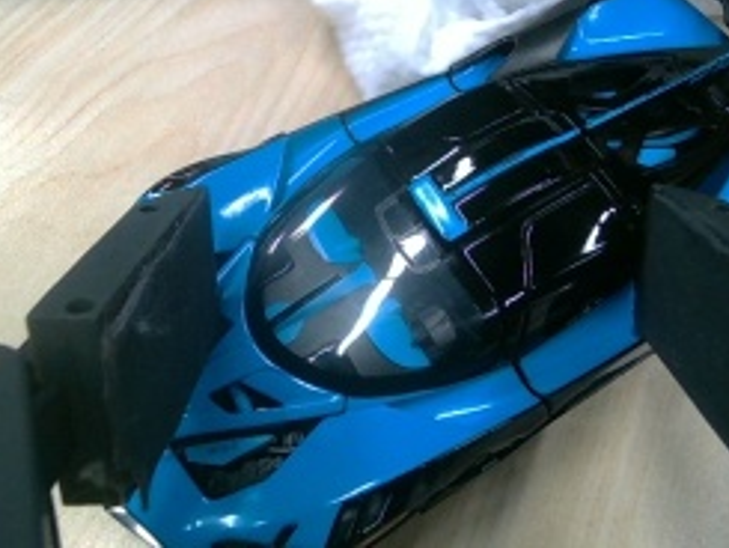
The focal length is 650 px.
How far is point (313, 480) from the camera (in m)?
0.09
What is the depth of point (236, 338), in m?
0.09
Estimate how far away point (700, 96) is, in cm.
11.7
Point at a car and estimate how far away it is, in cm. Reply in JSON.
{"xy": [429, 221], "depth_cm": 10.0}
